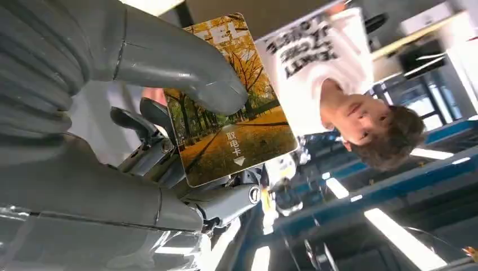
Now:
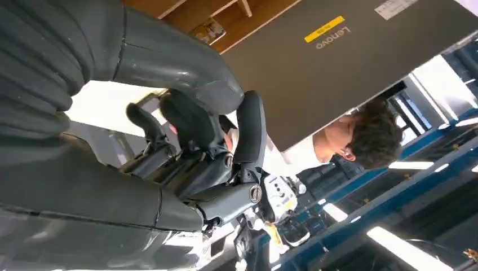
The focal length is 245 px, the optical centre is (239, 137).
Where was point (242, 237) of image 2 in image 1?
hidden
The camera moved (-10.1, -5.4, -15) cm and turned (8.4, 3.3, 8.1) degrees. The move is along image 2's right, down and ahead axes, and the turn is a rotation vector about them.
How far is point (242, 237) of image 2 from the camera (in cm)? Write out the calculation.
In image 1: hidden, so can't triangulate
Depth by eye ~ 456.3 cm
